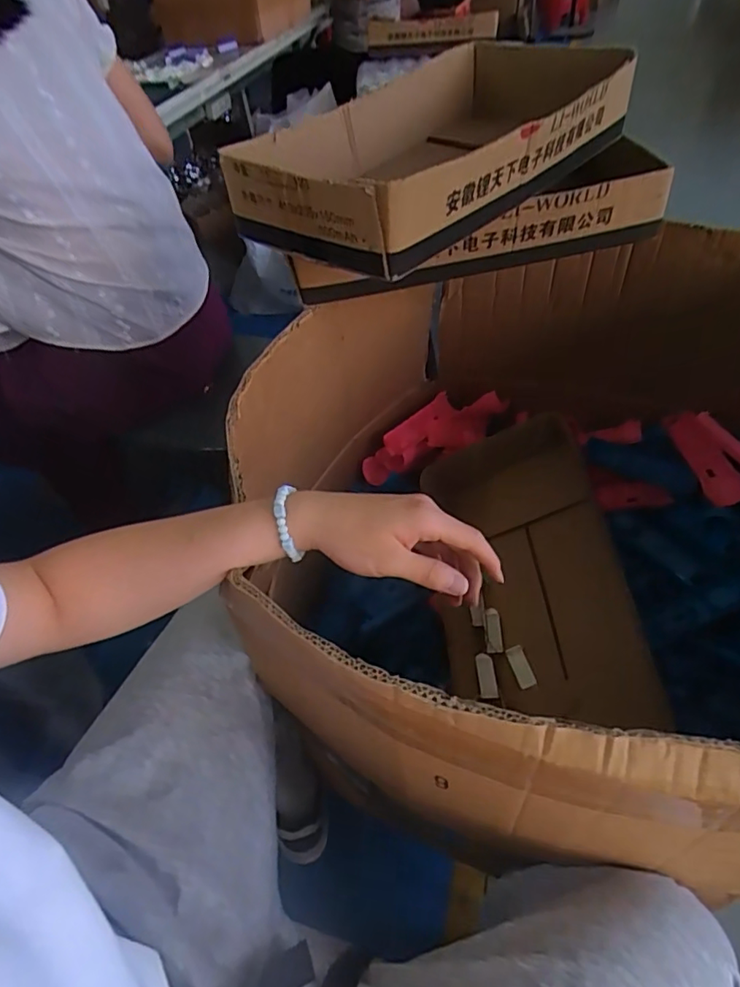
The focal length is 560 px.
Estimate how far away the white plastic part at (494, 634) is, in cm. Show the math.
Edge pixels: (490, 608), (495, 654)
Physical size ≈ 6.4 cm
Size in pixels = √((495 - 490)² + (654 - 608)²) = 46 px
Distance = focal length × physical size / size in pixels = 560 × 6.4 / 46 = 77.9 cm
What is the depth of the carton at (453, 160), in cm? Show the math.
Edge pixels: (240, 231), (637, 55)
Physical size ≈ 44.6 cm
Size in pixels = √((637 - 240)² + (231 - 55)²) = 434 px
Distance = focal length × physical size / size in pixels = 560 × 44.6 / 434 = 57.5 cm
